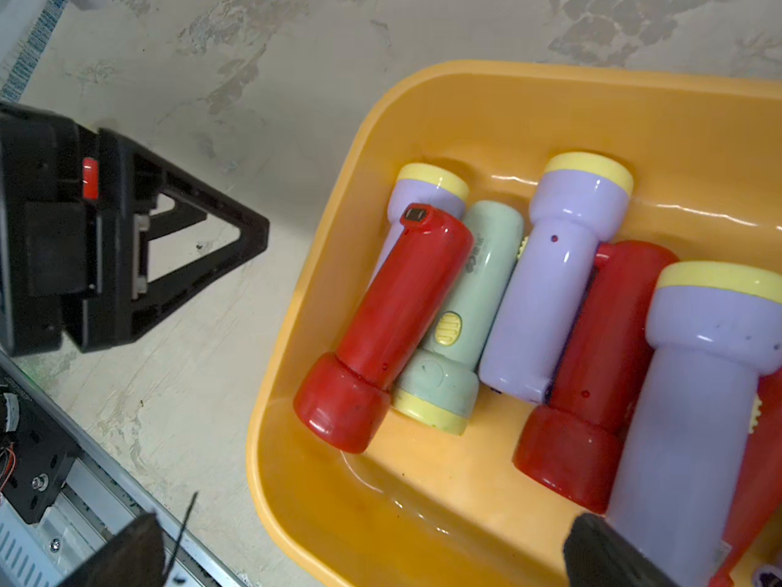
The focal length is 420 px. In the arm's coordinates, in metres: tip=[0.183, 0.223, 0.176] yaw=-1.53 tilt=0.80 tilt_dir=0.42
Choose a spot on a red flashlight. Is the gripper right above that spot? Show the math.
Red flashlight: pixel (343, 399)
Spot straight below the gripper: (469, 477)
Error right in the image ≈ -0.053 m
Error up in the image ≈ 0.038 m
Image right, in the arm's axes = (cos(yaw), sin(yaw)) = (cos(-1.53), sin(-1.53)) = (0.041, -0.999)
Image up, in the arm's axes = (-sin(yaw), cos(yaw)) = (0.999, 0.041)
Move = error right · image right + error up · image up = -0.053 · (0.041, -0.999) + 0.038 · (0.999, 0.041) = (0.036, 0.055) m
Target = tip + move = (0.183, 0.223) + (0.036, 0.055) = (0.219, 0.278) m
Length of the move = √(0.036² + 0.055²) = 0.066 m
Lined up (within 0.02 m)? 0.066 ≥ 0.02, so no
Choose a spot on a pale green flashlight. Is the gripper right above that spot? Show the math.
Pale green flashlight: pixel (437, 383)
Spot straight below the gripper: (469, 477)
Error right in the image ≈ -0.008 m
Error up in the image ≈ 0.046 m
Image right, in the arm's axes = (cos(yaw), sin(yaw)) = (cos(-1.53), sin(-1.53)) = (0.041, -0.999)
Image up, in the arm's axes = (-sin(yaw), cos(yaw)) = (0.999, 0.041)
Move = error right · image right + error up · image up = -0.008 · (0.041, -0.999) + 0.046 · (0.999, 0.041) = (0.046, 0.010) m
Target = tip + move = (0.183, 0.223) + (0.046, 0.010) = (0.229, 0.233) m
Length of the move = √(0.046² + 0.010²) = 0.047 m
Lined up (within 0.02 m)? 0.047 ≥ 0.02, so no
